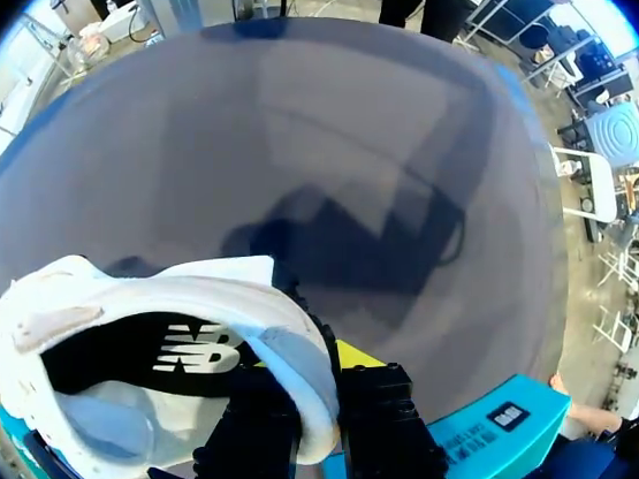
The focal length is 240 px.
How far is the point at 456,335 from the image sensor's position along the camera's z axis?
262 mm

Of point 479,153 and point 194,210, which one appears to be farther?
point 479,153

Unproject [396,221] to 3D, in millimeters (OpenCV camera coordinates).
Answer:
(85, -20, 260)

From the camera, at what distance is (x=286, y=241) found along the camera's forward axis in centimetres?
24.0

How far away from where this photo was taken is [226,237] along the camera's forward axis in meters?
0.23

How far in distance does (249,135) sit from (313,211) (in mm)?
112

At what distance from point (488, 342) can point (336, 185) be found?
1.016 feet

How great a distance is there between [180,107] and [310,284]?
26.6 centimetres

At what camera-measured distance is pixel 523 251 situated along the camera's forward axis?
29.5cm

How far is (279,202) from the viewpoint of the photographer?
0.24 meters

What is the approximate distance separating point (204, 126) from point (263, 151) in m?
0.08

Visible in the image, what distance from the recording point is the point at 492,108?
31.4 cm

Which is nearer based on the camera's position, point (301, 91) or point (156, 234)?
point (156, 234)

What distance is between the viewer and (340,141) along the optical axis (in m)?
0.26

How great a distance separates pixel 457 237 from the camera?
27.2 centimetres

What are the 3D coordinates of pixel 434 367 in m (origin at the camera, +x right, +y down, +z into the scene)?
(0.147, 0.162, 0.254)
